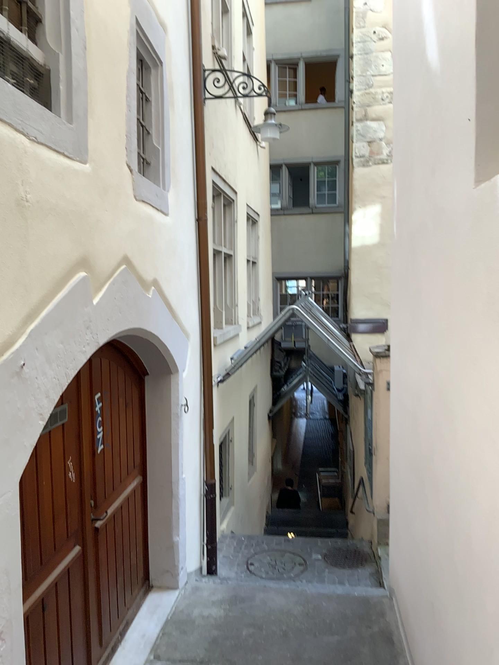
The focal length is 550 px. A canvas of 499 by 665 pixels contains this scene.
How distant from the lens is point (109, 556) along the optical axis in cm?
365

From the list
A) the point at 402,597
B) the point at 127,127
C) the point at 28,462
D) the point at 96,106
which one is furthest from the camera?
the point at 402,597

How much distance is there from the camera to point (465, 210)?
7.23 ft

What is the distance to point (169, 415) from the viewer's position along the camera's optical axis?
4395 mm

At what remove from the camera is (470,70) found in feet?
6.99

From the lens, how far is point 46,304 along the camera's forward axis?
2.22 m

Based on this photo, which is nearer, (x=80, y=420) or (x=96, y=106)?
(x=96, y=106)

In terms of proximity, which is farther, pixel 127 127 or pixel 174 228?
pixel 174 228

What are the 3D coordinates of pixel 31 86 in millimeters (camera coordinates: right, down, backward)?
(-889, -992, -2248)

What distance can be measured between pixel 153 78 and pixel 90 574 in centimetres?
323

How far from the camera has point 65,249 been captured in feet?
7.75

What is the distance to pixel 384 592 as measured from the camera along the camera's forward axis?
4496 millimetres

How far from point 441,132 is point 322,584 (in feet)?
12.1

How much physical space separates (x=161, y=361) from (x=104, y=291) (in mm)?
1367

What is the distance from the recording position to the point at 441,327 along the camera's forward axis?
271cm

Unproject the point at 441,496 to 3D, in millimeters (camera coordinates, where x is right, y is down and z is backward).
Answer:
(915, 792, -2654)

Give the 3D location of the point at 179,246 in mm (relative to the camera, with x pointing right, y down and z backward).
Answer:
(-587, -691, -4574)

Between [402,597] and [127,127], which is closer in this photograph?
[127,127]

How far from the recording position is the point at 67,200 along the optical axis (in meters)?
2.38

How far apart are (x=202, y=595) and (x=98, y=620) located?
1185 mm

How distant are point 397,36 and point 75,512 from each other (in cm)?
392

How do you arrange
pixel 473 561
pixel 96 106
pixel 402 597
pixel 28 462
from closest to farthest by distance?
1. pixel 473 561
2. pixel 28 462
3. pixel 96 106
4. pixel 402 597

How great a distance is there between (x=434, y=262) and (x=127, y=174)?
1.75 m
